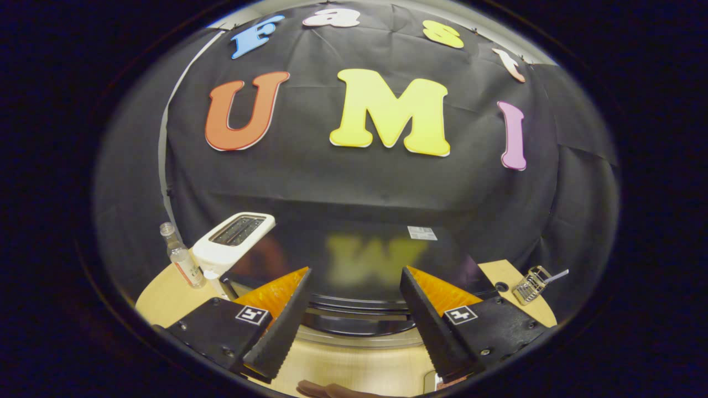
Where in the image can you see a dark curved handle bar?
[355,325]

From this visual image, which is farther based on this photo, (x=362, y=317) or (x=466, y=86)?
(x=466, y=86)

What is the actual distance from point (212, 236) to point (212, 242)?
1.07 inches

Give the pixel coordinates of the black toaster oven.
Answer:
(359, 249)

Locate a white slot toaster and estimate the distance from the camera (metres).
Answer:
(234, 243), 0.249 metres

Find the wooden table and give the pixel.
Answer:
[354, 365]

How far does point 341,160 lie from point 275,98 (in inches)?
11.63

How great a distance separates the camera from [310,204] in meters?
0.461

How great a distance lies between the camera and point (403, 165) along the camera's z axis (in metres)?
0.453

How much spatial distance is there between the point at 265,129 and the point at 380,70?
1.286 ft

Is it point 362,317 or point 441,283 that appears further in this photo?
point 362,317

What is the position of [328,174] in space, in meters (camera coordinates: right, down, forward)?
(-0.079, -0.079, 0.451)

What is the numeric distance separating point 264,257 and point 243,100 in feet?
1.717

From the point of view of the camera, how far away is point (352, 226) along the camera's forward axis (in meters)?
0.299

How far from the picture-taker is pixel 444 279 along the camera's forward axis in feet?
0.561

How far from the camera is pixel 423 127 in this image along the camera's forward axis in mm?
431

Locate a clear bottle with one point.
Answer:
(180, 257)

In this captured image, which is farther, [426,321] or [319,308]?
[319,308]

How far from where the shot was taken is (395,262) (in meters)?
0.206

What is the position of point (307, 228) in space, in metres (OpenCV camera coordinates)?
(-0.083, 0.049, 0.276)

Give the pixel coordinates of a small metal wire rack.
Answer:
(534, 283)

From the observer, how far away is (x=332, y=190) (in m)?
0.459

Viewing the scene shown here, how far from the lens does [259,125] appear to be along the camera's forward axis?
0.398 meters
